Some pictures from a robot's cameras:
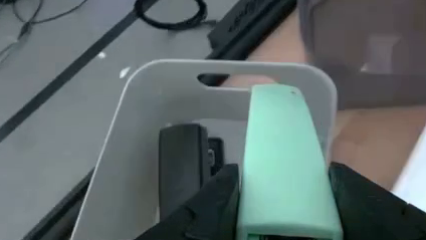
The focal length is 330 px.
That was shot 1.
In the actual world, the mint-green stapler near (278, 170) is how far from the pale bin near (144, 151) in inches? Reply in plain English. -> They're about 5.6 in apart.
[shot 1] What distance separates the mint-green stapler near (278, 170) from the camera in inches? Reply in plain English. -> Its depth is about 4.0 in.
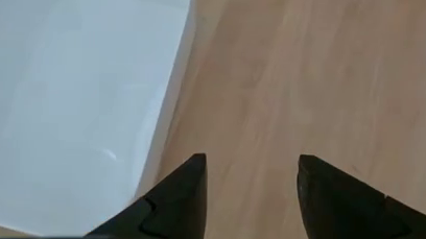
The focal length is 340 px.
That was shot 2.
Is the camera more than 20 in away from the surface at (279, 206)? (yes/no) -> No.
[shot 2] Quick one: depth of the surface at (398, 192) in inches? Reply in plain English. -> The depth is 9.2 in.
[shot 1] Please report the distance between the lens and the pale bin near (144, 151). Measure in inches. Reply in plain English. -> 8.9 in from the camera.
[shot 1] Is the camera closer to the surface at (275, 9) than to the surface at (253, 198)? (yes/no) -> No.
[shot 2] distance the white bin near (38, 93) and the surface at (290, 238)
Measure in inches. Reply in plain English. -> The distance is about 8.5 in.
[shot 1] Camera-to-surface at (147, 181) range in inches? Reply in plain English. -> It's 9.0 in away.
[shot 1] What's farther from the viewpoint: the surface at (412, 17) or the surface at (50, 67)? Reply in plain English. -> The surface at (50, 67) is further away.
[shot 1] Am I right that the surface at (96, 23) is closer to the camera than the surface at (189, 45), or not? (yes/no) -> No.
